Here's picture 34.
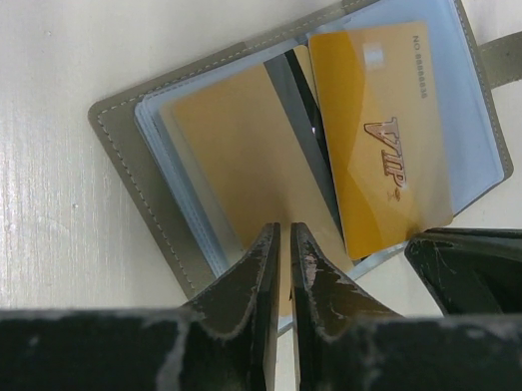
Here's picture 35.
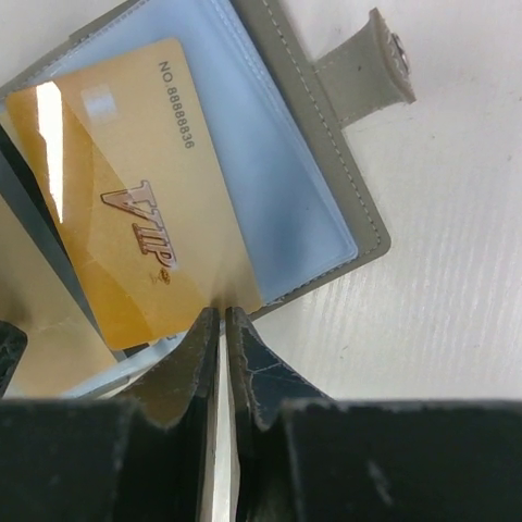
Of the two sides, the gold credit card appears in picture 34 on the right.
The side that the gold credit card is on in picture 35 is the left.
